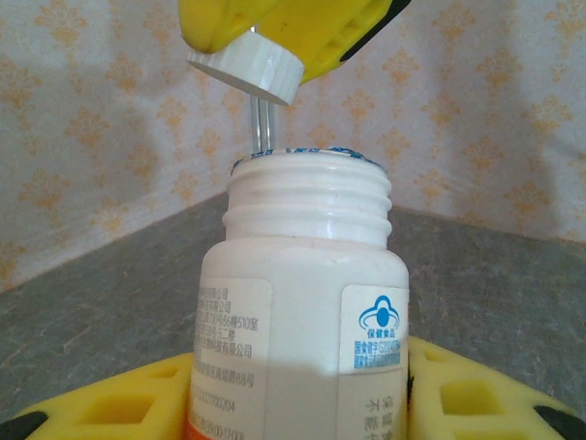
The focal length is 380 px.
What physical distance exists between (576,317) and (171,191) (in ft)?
1.86

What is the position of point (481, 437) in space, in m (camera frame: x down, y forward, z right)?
(0.031, 0.054, 0.027)

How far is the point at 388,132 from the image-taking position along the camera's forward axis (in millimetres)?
653

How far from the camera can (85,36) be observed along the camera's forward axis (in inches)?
18.52

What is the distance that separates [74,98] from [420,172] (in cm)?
52.6

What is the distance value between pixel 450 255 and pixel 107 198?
0.48 metres

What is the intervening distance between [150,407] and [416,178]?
64.4cm

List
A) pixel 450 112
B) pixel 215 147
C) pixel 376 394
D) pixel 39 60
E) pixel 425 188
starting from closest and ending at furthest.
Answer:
pixel 376 394
pixel 39 60
pixel 450 112
pixel 425 188
pixel 215 147

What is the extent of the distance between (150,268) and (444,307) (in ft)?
1.15

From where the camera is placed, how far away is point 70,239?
50.4 centimetres

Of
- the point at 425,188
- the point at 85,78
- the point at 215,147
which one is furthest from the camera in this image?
the point at 215,147

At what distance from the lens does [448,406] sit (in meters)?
0.07

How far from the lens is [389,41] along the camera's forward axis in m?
0.60

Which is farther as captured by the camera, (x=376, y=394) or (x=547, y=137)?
(x=547, y=137)

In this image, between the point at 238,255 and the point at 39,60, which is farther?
the point at 39,60

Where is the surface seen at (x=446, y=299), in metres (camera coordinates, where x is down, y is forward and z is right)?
(0.086, 0.408, 0.165)

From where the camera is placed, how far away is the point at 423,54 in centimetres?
58.2

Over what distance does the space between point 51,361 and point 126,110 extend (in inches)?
13.62

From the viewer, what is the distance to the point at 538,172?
55.6 cm

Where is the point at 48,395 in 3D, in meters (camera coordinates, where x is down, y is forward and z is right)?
(0.141, 0.302, -0.196)

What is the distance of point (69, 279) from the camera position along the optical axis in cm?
46.0

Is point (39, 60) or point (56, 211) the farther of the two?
point (56, 211)

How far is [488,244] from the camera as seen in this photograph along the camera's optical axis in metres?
0.52
